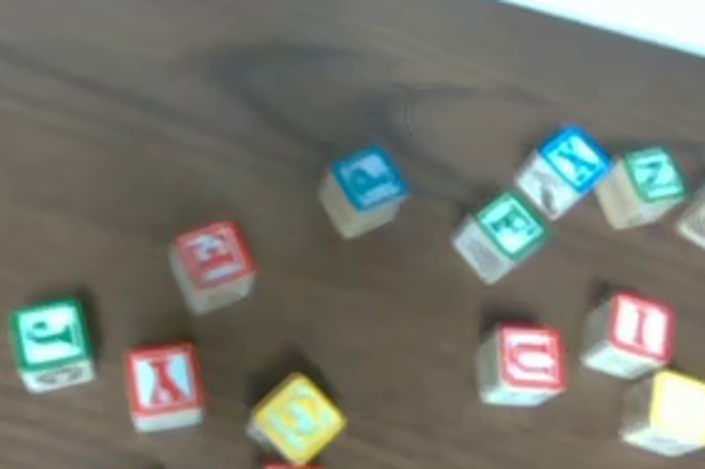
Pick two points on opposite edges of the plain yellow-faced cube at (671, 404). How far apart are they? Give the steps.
Physical span: about 3.9 cm
Endpoints: (663, 451), (677, 373)
Span in pixels = sqrt((677 - 663)^2 + (451 - 373)^2) = 79 px
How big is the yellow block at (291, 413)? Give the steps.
Physical span: about 3.3 cm
Endpoints: (271, 393), (324, 445)
Span in pixels = sqrt((324 - 271)^2 + (445 - 393)^2) = 74 px
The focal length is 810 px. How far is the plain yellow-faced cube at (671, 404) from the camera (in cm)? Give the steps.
Distance from the camera = focal length * physical span / span in pixels = 810 * 3.9 / 79 = 40.0 cm
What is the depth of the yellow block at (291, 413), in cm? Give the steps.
Distance from the camera = focal length * physical span / span in pixels = 810 * 3.3 / 74 = 36.1 cm
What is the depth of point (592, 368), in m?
0.421
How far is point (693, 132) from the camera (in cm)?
47.9
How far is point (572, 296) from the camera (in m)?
0.433
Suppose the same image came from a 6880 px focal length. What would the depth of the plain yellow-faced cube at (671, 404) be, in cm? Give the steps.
Distance from the camera = focal length * physical span / span in pixels = 6880 * 3.9 / 79 = 339.6 cm
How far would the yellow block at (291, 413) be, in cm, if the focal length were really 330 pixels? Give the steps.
Distance from the camera = focal length * physical span / span in pixels = 330 * 3.3 / 74 = 14.7 cm
